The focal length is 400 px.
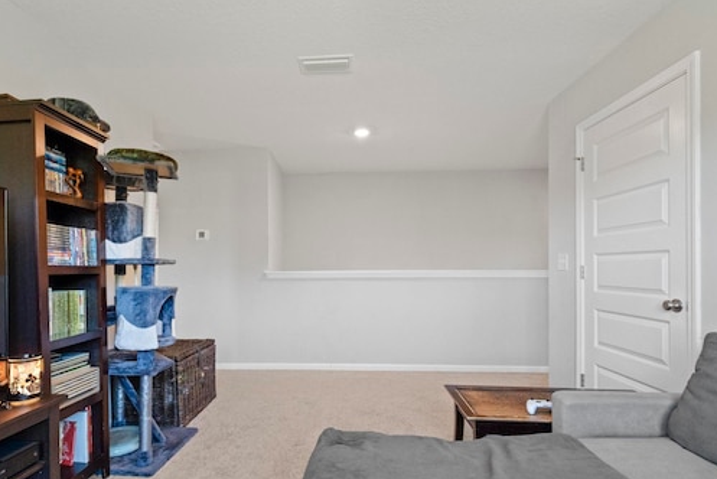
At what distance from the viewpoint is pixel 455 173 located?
17.2 ft

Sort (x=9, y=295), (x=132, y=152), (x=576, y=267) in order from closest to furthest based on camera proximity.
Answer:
(x=9, y=295) < (x=132, y=152) < (x=576, y=267)

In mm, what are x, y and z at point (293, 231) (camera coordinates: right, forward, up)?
(-864, 5184, 92)

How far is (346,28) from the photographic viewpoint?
7.17 ft

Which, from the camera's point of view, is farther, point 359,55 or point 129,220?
point 359,55

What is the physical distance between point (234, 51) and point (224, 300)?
8.38 feet

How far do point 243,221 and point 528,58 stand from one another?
2.86 meters

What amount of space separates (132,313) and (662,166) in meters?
2.73

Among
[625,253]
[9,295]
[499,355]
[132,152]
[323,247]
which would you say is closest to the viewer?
[9,295]

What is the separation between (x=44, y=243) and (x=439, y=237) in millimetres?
4341

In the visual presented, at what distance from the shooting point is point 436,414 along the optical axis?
2.87m

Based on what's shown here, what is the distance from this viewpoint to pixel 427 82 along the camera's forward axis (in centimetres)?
284

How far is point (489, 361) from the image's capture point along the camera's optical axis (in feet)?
13.7

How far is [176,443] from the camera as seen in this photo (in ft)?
7.34

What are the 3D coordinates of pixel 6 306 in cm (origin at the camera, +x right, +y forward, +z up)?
(-134, 140, -25)

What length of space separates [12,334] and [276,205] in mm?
3241

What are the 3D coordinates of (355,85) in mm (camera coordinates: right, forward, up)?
(-35, 2832, 1047)

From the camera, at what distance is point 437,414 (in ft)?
9.42

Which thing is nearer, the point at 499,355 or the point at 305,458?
the point at 305,458

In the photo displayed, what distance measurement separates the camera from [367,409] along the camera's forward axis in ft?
9.73

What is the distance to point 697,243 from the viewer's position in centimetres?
191

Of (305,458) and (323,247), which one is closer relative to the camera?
(305,458)

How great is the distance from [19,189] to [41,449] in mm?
1034
